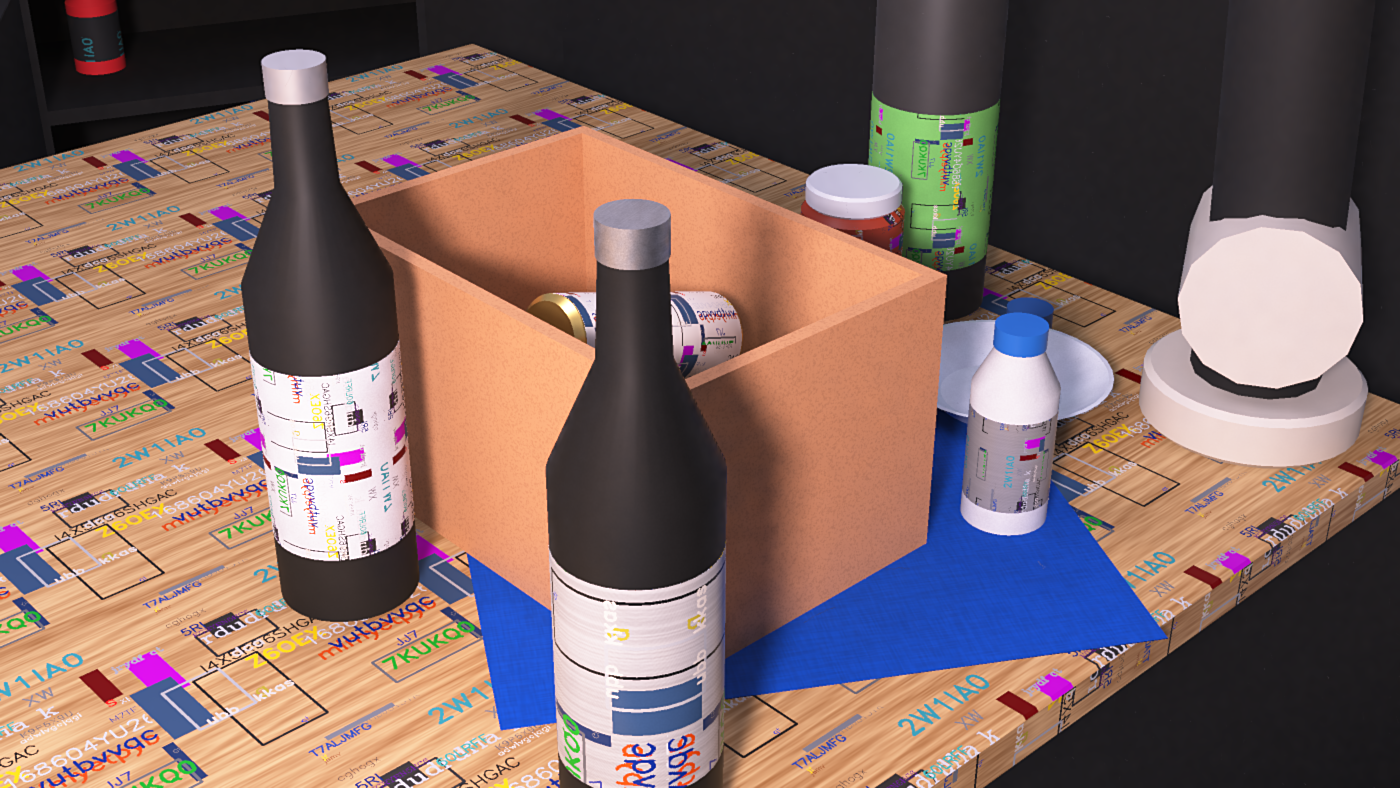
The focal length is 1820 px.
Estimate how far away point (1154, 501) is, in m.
1.084
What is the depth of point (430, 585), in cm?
100.6
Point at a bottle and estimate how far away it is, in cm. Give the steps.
Position in the image: (637, 538)
Opposite edges: (546, 493), (726, 493)
Apparent size = 726 − 546 = 180 px
Actual size ≈ 7.4 cm
Depth = focal length × actual size ÷ apparent size = 1820 × 7.4 ÷ 180 = 74.8 cm
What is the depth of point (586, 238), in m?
1.175
